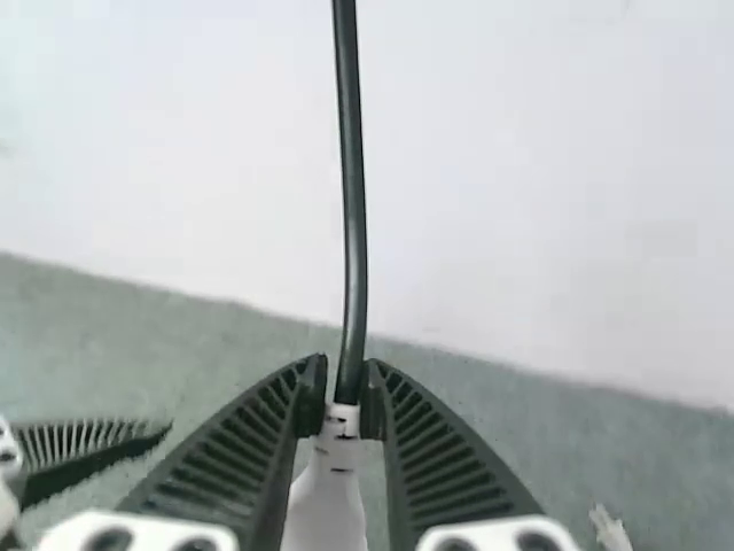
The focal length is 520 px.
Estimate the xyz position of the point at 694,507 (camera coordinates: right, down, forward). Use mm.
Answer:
(250, 184, 410)

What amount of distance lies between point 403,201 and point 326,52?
0.132 meters

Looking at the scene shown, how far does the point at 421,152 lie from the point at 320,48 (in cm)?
10.7

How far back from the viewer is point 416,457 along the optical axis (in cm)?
9.6

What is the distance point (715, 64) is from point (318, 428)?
0.333 metres

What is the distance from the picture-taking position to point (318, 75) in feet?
1.302

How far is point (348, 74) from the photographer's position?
11.6 centimetres

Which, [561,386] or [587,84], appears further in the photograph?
[561,386]

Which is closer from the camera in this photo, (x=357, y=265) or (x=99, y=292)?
(x=357, y=265)

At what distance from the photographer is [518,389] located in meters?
0.503

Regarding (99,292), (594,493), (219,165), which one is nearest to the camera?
(594,493)

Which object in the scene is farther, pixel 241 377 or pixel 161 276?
pixel 161 276

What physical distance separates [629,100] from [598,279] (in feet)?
0.505

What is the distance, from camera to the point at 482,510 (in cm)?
8.3

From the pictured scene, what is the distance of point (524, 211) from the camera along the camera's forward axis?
0.416 m

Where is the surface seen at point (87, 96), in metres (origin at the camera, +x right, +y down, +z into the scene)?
(-0.267, -0.164, 0.476)

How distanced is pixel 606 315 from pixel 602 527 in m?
0.172

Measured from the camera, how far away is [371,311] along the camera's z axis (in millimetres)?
545

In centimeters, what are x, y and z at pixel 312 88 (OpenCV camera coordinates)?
(-5.2, -14.6, 40.5)

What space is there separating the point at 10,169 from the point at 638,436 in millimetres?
692

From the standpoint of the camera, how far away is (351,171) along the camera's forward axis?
4.67 inches

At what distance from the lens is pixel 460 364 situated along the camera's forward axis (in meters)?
0.529

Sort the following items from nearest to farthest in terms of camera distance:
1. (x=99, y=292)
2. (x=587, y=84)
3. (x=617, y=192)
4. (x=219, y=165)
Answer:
(x=587, y=84)
(x=617, y=192)
(x=219, y=165)
(x=99, y=292)
